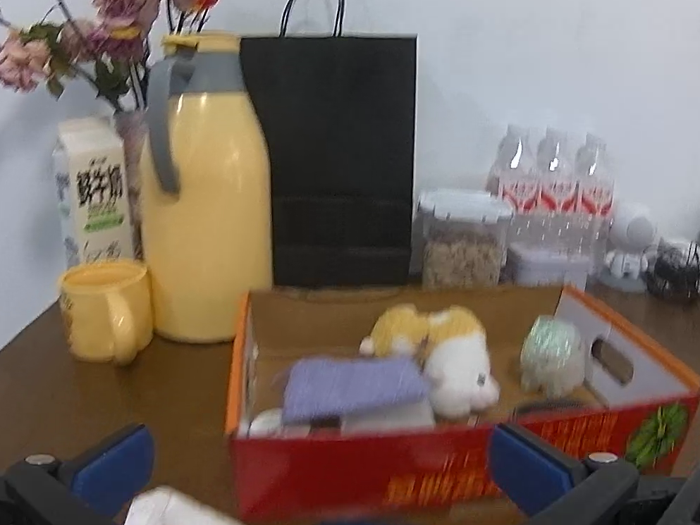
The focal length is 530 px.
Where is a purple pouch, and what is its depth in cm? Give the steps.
Position in the image: (323, 387)
Opposite edges: (284, 393), (420, 373)
Size in pixels = sqrt((420 - 284)^2 + (393 - 373)^2) = 137 px
Real size: about 9.7 cm
Distance = focal length * real size / size in pixels = 530 * 9.7 / 137 = 37.5 cm
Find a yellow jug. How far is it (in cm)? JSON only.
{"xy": [206, 168], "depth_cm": 47.9}
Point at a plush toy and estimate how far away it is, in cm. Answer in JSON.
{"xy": [449, 340], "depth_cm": 43.0}
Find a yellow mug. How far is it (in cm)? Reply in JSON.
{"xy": [104, 299], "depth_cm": 46.2}
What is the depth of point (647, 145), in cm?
69.5
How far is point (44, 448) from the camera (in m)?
0.35
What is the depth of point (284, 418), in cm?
34.1
